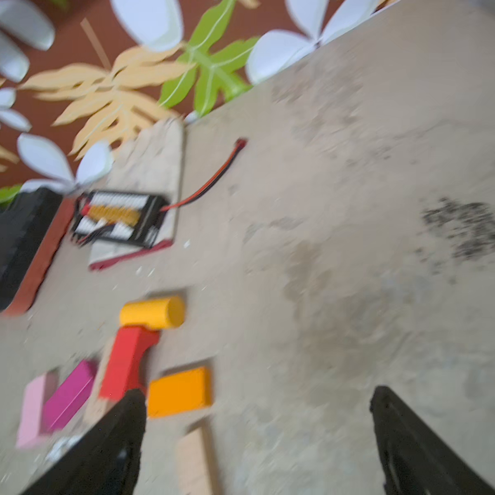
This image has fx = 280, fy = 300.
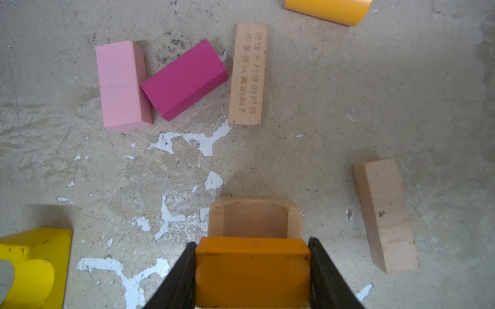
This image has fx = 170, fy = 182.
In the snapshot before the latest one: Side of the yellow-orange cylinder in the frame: left.
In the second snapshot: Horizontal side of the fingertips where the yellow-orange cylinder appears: right
